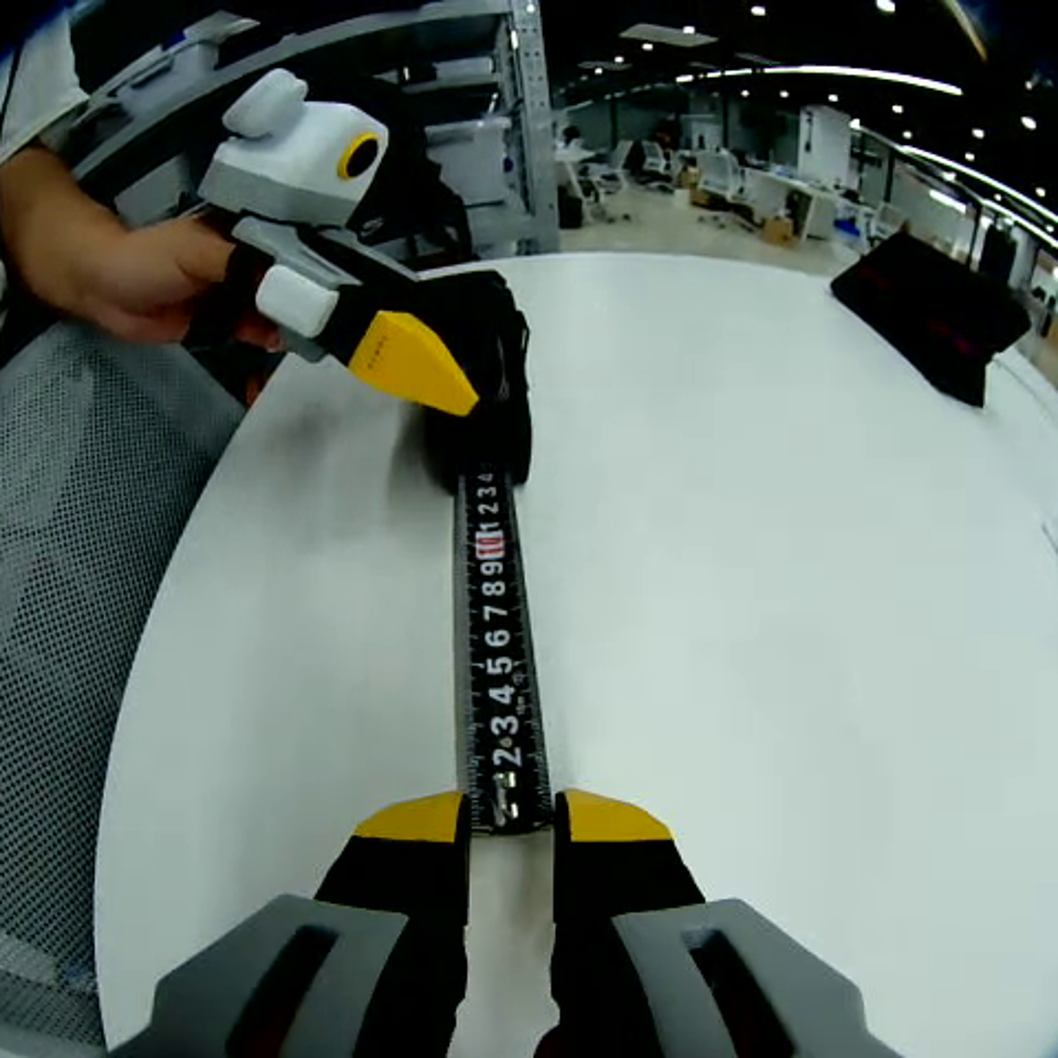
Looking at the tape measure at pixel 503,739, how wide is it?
2.2 centimetres.
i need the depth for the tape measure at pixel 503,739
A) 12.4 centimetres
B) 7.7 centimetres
A)
